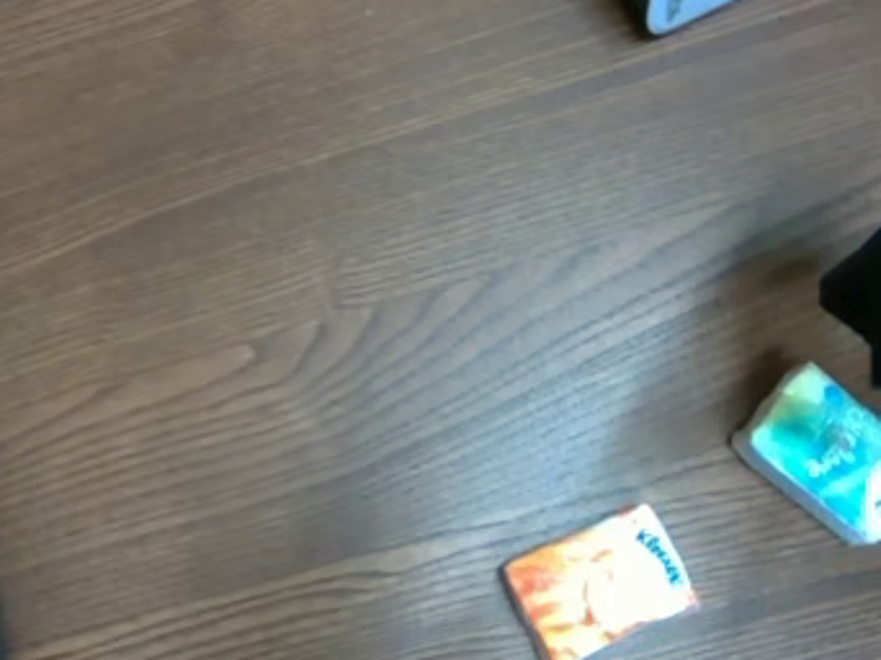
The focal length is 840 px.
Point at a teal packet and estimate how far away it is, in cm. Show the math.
Pixel: (825, 449)
Edge pixels: (797, 502), (869, 411)
Size in the image = sqrt((869 - 797)^2 + (502 - 411)^2) = 116 px
Actual size: about 4.9 cm
Depth = focal length * actual size / size in the image = 840 * 4.9 / 116 = 35.5 cm
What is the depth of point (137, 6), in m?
0.48
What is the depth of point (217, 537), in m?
0.42
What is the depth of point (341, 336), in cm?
43.7
